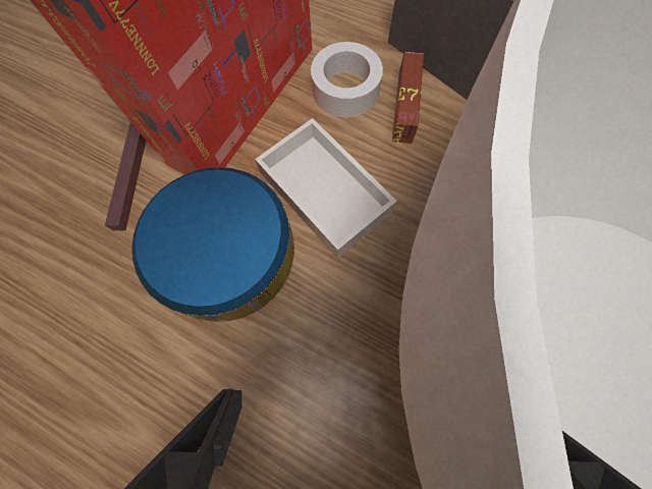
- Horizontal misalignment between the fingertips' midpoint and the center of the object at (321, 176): 0.12 m
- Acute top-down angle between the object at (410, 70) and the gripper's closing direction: 83°
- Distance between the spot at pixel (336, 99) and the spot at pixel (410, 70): 0.05 m
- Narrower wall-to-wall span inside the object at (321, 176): 0.04 m
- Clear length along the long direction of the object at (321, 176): 0.07 m
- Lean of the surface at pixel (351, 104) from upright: 0°
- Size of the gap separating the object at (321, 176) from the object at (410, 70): 0.04 m
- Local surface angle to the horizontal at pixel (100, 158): 0°
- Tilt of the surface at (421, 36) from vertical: 0°
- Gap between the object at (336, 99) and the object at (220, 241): 0.08 m
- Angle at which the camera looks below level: 71°
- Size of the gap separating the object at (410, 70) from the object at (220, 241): 0.09 m
